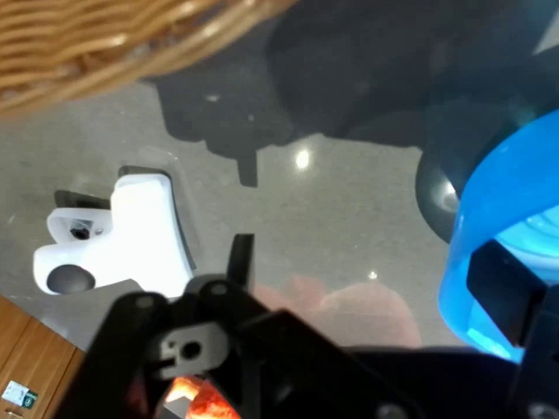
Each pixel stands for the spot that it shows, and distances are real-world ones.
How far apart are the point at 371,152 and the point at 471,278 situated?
62mm

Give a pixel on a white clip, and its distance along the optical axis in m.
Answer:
[140, 239], 0.207 m

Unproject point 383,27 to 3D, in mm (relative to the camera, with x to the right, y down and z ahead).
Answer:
(32, -55, 129)

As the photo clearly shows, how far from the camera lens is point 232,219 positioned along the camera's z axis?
21.8 centimetres

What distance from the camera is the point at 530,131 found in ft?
0.444

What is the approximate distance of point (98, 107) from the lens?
0.175 m

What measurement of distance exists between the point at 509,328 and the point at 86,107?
0.581 ft

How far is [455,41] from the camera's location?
5.06 inches

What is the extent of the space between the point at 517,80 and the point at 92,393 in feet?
0.472

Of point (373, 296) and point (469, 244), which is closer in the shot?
point (469, 244)

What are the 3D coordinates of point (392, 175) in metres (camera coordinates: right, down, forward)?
(0.047, -0.014, 0.175)

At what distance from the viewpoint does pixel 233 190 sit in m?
0.200

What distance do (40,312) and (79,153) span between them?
0.236m

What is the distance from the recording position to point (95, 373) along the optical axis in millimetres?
85

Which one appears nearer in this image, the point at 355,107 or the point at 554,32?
the point at 554,32

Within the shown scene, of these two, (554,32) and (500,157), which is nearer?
(554,32)

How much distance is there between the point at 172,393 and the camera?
0.388 meters

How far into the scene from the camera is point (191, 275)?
0.253 m
